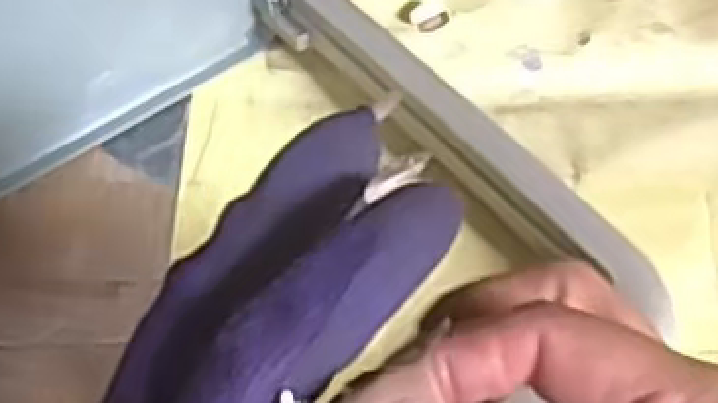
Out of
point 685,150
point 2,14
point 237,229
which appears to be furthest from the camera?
point 685,150

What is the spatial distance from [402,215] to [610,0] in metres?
0.28

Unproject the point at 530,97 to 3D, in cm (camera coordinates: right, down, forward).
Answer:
(6.7, -4.1, 47.5)

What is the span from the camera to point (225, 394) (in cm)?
22.3

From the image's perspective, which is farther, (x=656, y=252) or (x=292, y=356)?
(x=656, y=252)

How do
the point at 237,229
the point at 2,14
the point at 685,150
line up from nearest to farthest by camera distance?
the point at 237,229 → the point at 2,14 → the point at 685,150

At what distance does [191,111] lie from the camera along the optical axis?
47.4 centimetres

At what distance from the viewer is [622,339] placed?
236 millimetres

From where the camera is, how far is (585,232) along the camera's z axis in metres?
0.39

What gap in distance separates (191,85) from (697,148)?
196 mm

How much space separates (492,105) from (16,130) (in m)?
0.18

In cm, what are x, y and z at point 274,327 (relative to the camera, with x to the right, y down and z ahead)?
(-1.6, 2.4, 22.8)

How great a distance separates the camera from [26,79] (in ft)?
1.42

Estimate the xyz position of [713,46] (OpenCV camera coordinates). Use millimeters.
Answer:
(139, -61, 481)

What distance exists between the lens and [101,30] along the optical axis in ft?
1.47

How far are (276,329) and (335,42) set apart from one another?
24.8cm

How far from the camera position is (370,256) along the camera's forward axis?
0.773 ft

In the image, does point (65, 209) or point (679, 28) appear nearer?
point (65, 209)

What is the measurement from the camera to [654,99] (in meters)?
0.47

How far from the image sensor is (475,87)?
478 millimetres

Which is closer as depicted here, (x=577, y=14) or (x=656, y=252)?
(x=656, y=252)

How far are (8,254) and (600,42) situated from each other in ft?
0.79

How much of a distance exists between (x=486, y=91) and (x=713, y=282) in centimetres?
11.8
